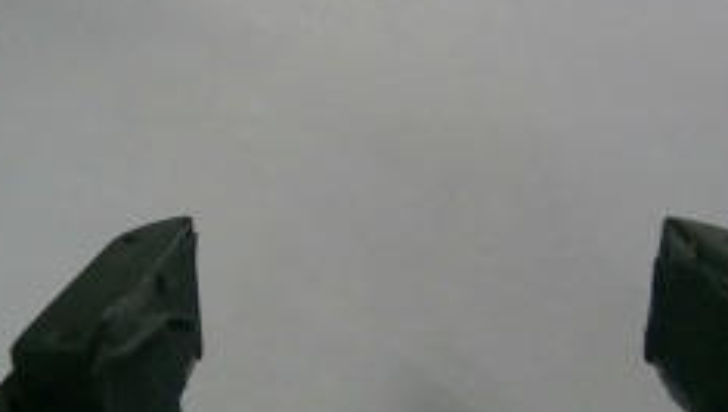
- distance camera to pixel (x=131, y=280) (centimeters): 8.0
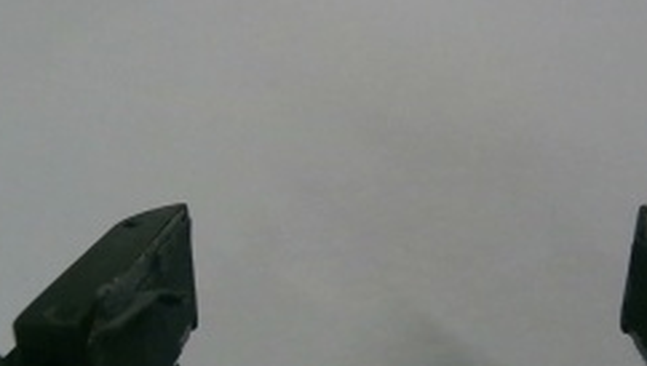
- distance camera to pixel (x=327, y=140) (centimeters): 17.8
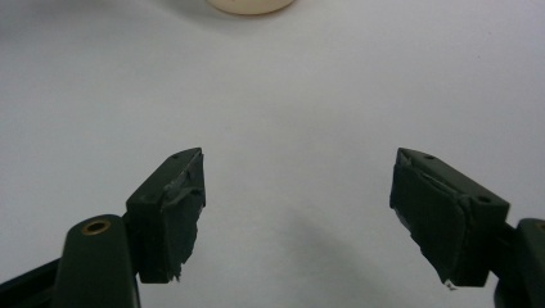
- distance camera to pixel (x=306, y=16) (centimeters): 25.8
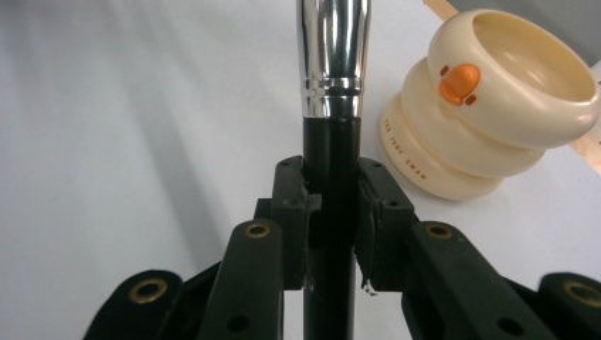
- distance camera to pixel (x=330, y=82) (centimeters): 7.4
